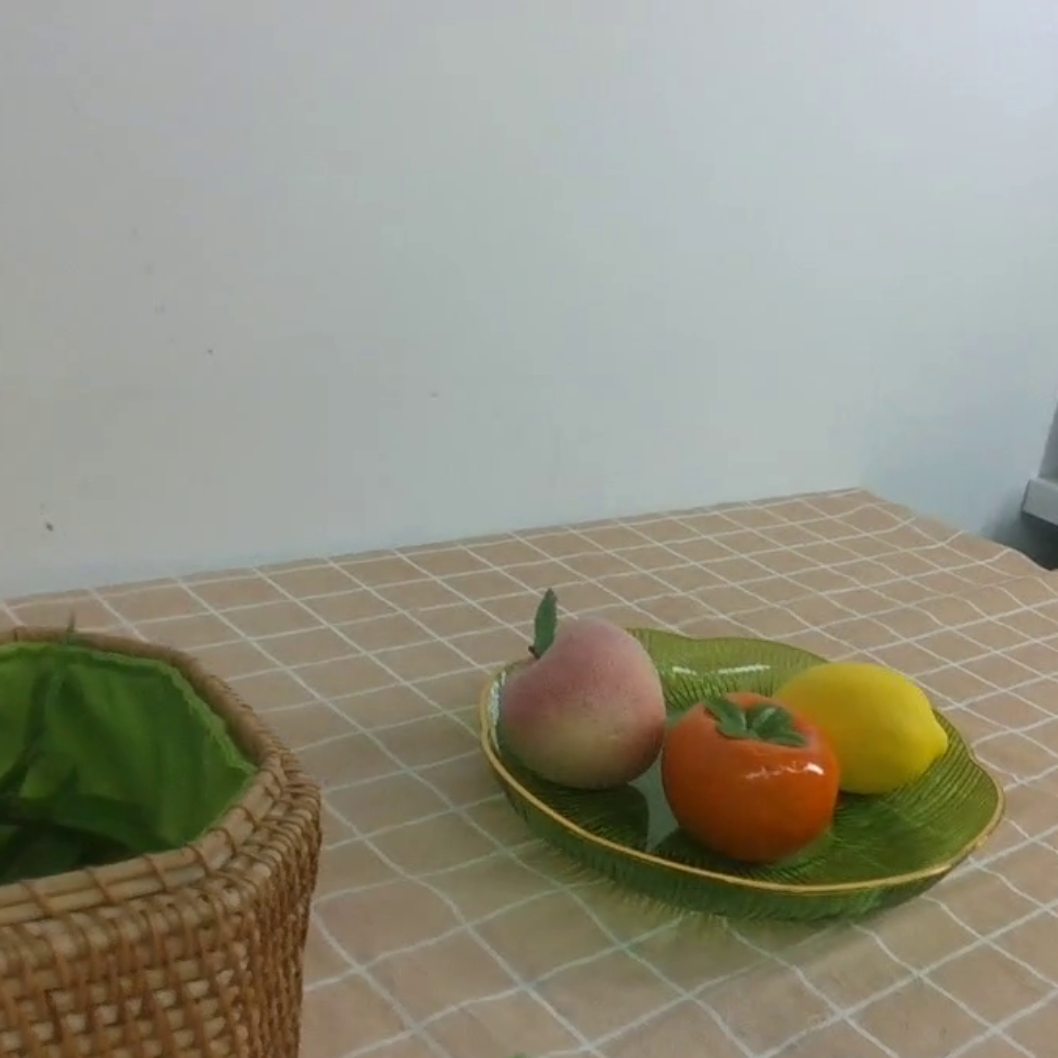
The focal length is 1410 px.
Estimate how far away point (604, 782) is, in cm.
64.7
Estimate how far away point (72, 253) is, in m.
0.746
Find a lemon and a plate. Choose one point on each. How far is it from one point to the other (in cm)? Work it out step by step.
Lemon: pixel (855, 700), depth ≈ 67.6 cm
Plate: pixel (904, 833), depth ≈ 65.6 cm
Offset across the image ≈ 6.3 cm
Depth offset = 67.6 - 65.6 = 2.0 cm
Total distance = √(offset across the image² + depth offset²) = √(6.3² + 2.0²) = 6.6 cm
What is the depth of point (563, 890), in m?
0.603
